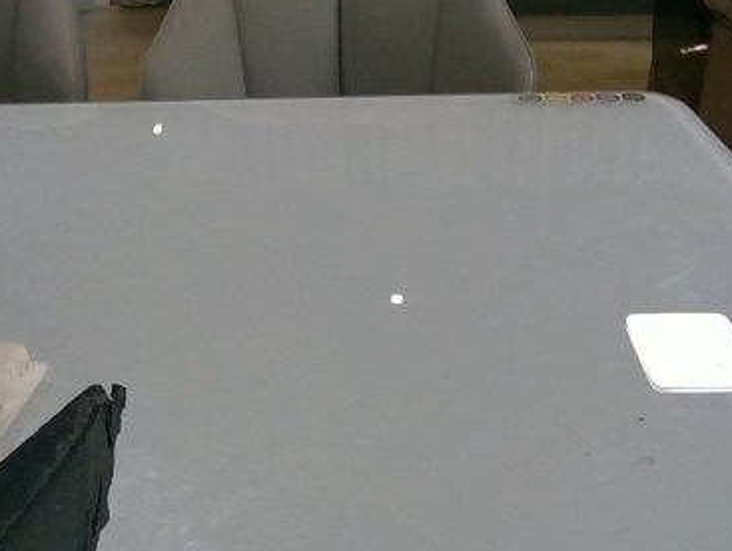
Question: Note to self: check how much farther the point at (26, 390) is from the camera than the point at (238, 546).
a: 71mm
b: 139mm
c: 527mm
d: 270mm
Answer: a

Question: what depth is the point at (358, 180) at
a: 337mm
b: 713mm
Answer: b

Question: From where this photo was taken, how far away is the point at (375, 46)?
a: 1549mm
b: 955mm
Answer: b

Question: Depth estimate for the point at (130, 494), please.
a: 650mm
b: 426mm
Answer: b

Question: What's the camera depth reading for the point at (266, 80)?
a: 963mm
b: 596mm
c: 1557mm
Answer: a

Question: Let me check the distance from the point at (266, 80) to the point at (130, 494).
a: 391mm
b: 1062mm
c: 1752mm
d: 644mm
Answer: d

